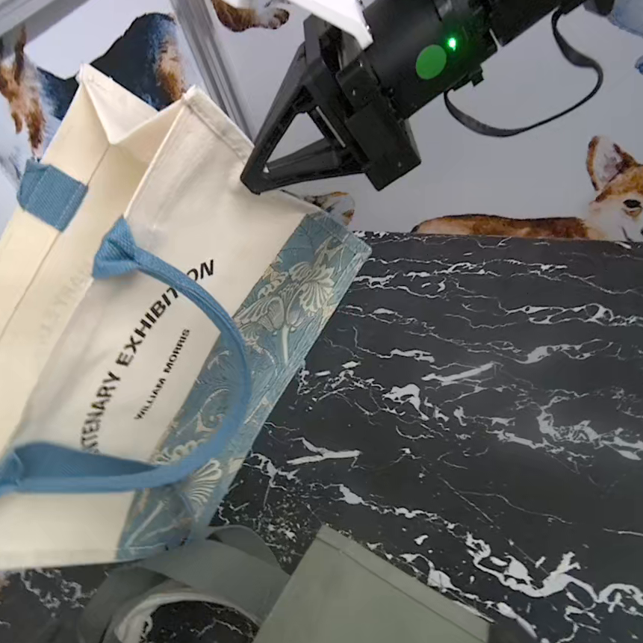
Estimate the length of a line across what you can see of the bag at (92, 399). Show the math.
Physical span ≈ 33.4 cm
Edges: (0, 568), (241, 132)
Span in pixels = sqrt((241 - 0)^2 + (568 - 132)^2) = 498 px
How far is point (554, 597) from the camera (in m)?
0.385
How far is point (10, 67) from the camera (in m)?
0.532
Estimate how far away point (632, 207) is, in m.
0.602
